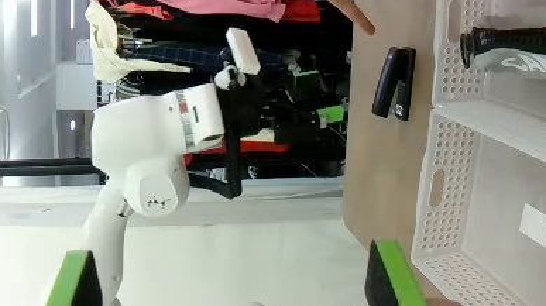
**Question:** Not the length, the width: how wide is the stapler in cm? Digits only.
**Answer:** 5.5

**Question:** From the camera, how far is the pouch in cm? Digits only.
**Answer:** 38.9

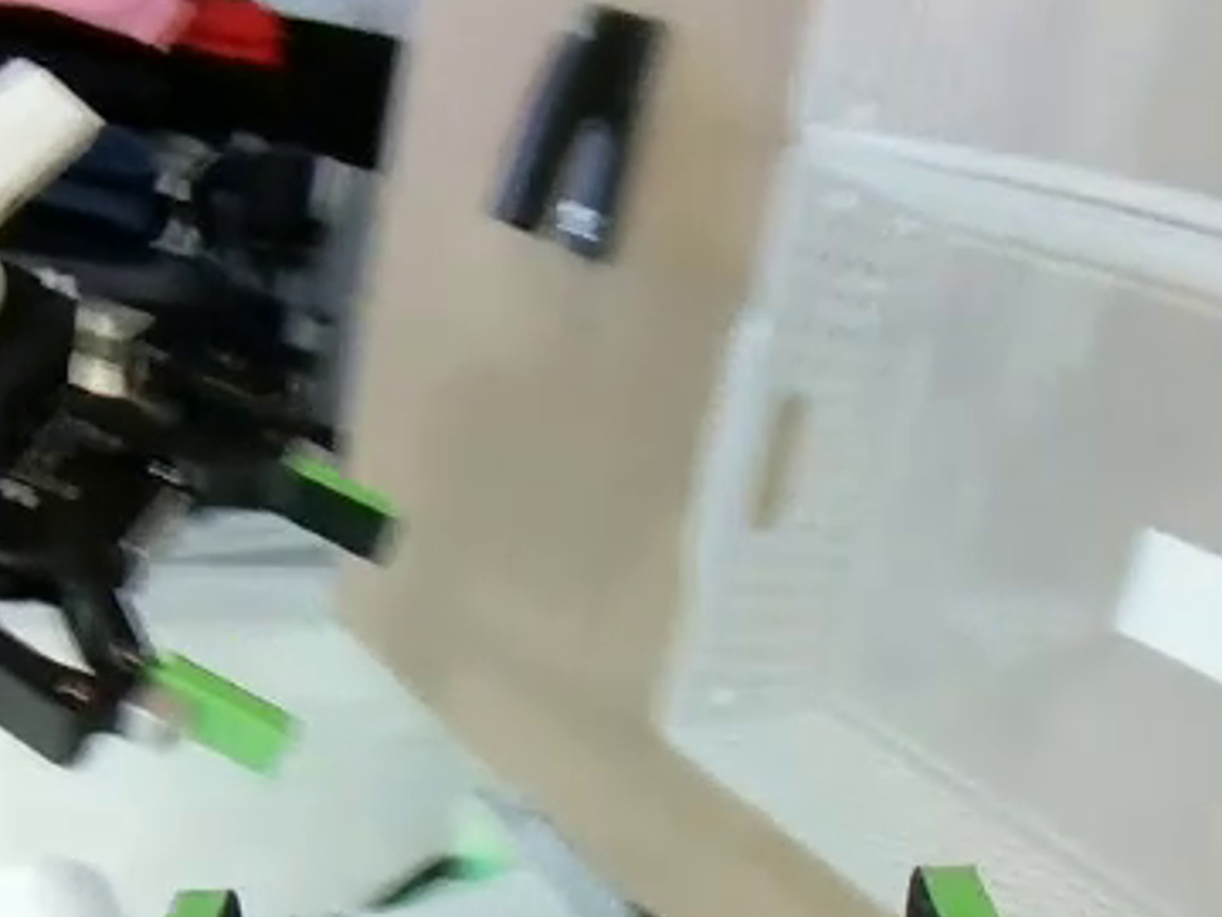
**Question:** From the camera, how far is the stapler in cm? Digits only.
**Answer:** 54.9

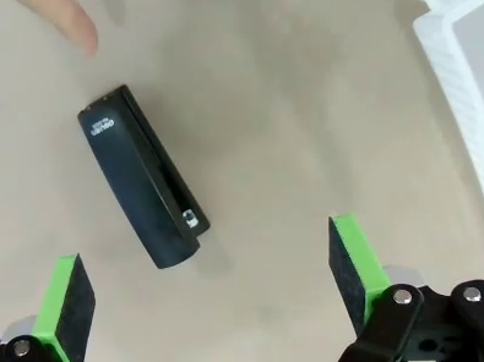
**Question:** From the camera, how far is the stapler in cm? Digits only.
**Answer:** 25.4

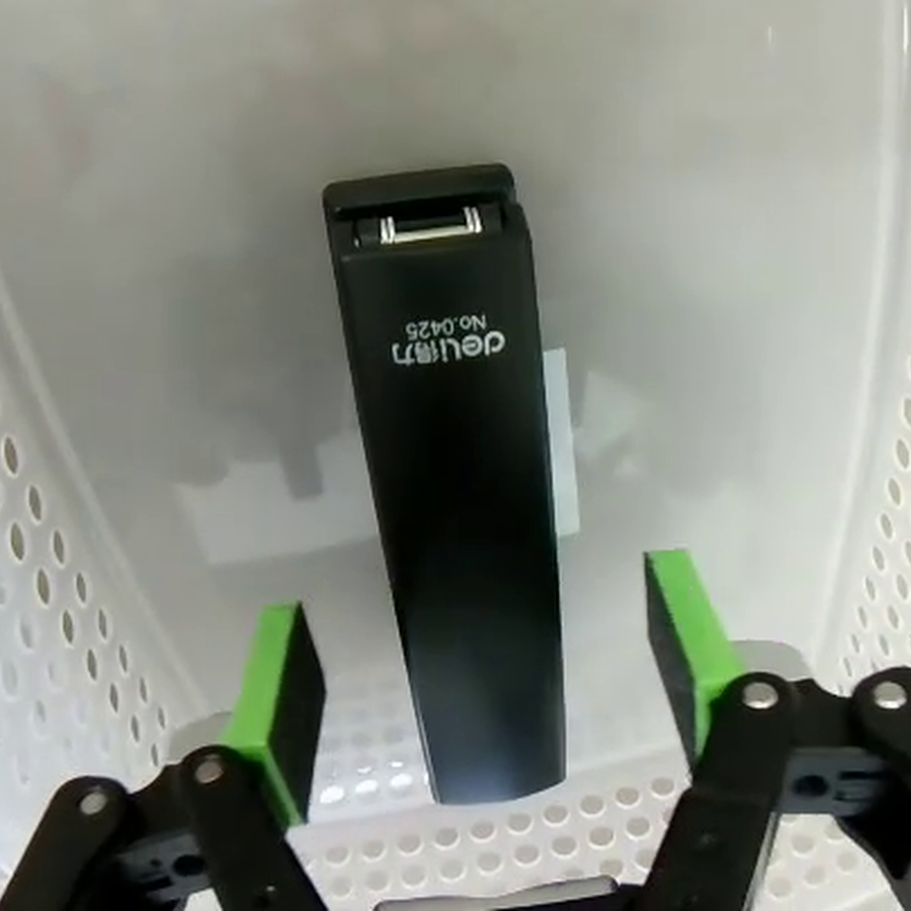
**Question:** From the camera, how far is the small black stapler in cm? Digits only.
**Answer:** 14.0

